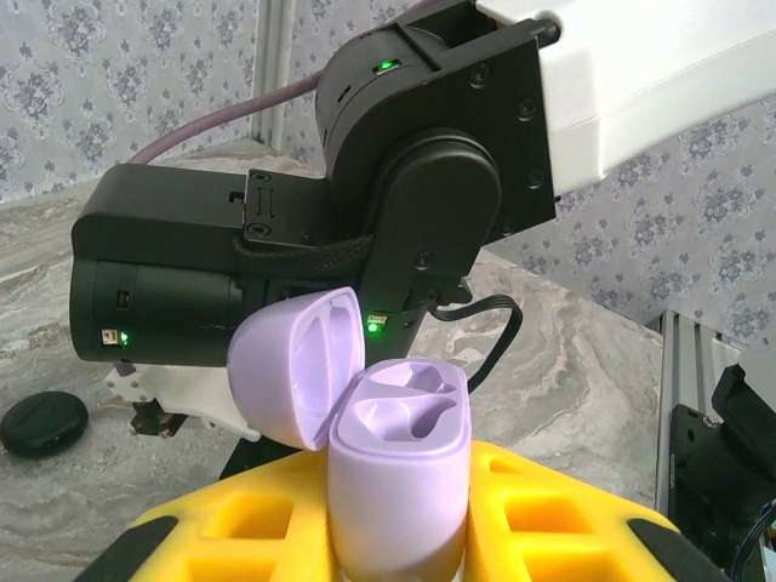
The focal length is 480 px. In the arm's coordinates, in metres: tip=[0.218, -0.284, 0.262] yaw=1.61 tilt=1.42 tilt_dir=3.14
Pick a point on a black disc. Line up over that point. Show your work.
Black disc: pixel (43, 422)
Where the gripper would land: (400, 470)
Gap right in the picture ~ -0.196 m
Gap up in the picture ~ 0.153 m
Picture right, in the arm's axes = (cos(yaw), sin(yaw)) = (cos(1.61), sin(1.61)) = (-0.039, 0.999)
Picture up, in the arm's axes = (-sin(yaw), cos(yaw)) = (-0.999, -0.039)
Move = gap right * picture right + gap up * picture up = -0.196 * (-0.039, 0.999) + 0.153 * (-0.999, -0.039) = (-0.145, -0.202) m
Goal = tip + move = (0.218, -0.284) + (-0.145, -0.202) = (0.073, -0.486) m
Distance to move = sqrt((-0.145)**2 + (-0.202)**2) = 0.249 m
Lined up already (within 0.02 m)? 0.249 >= 0.02, so no
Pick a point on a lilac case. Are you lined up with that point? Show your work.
Lilac case: pixel (400, 443)
Where the gripper would land: (400, 470)
Gap right in the picture ~ -0.007 m
Gap up in the picture ~ -0.016 m (measured parallel to the ground, though from here the point appears above the landing spot)
Picture right, in the arm's axes = (cos(yaw), sin(yaw)) = (cos(1.61), sin(1.61)) = (-0.039, 0.999)
Picture up, in the arm's axes = (-sin(yaw), cos(yaw)) = (-0.999, -0.039)
Move = gap right * picture right + gap up * picture up = -0.007 * (-0.039, 0.999) + (-0.016) * (-0.999, -0.039) = (0.016, -0.006) m
Goal = tip + move = (0.218, -0.284) + (0.016, -0.006) = (0.234, -0.290) m
Distance to move = sqrt(0.016**2 + (-0.006)**2) = 0.017 m
Lined up (within 0.02 m)? 0.017 < 0.02, so yes
